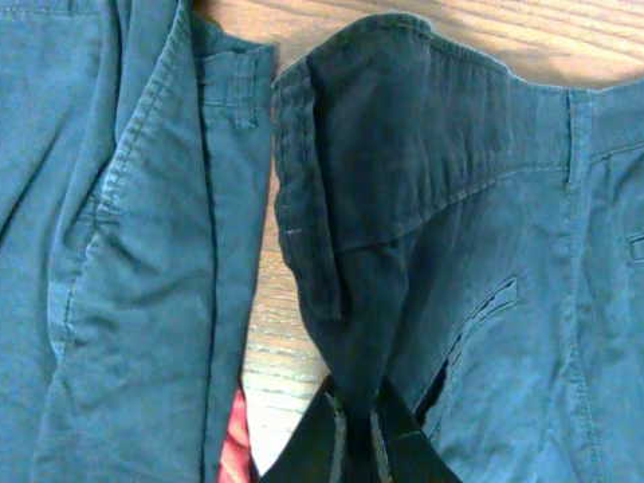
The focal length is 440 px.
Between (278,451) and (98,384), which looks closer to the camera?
(98,384)

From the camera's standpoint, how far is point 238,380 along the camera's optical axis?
0.244 meters

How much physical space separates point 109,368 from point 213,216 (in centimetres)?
9.0

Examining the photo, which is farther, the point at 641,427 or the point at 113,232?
the point at 641,427

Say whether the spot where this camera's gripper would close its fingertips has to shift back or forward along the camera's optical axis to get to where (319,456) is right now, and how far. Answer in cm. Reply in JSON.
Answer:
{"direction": "back", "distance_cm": 3.4}

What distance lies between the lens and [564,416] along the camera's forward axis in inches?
9.63

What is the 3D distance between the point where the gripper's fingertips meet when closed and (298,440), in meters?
0.031

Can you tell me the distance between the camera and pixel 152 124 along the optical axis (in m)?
0.215

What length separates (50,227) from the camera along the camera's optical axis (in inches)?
8.27

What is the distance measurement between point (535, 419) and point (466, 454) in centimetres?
4.7

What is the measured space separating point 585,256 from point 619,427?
0.103 meters

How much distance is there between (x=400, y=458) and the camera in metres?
0.060

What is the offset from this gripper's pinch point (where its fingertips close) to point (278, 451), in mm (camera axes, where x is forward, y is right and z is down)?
(150, -31, 83)

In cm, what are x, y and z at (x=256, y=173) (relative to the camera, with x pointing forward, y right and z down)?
(25.0, -3.6, -3.8)

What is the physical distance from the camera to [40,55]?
21.3cm

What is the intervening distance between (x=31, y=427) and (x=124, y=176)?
12.5cm

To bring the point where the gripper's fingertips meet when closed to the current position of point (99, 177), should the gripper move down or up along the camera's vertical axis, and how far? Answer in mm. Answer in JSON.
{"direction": "up", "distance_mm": 64}

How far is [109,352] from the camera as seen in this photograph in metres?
0.215

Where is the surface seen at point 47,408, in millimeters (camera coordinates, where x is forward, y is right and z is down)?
(212, -127, 77)

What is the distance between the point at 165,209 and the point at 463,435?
20.0 centimetres

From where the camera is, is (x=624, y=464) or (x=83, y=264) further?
(x=624, y=464)

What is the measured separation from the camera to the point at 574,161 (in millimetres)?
253

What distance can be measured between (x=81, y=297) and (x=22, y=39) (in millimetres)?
123

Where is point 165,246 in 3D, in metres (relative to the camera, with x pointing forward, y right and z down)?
(0.221, -0.076, 0.002)

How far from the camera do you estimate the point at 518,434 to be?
24.3cm
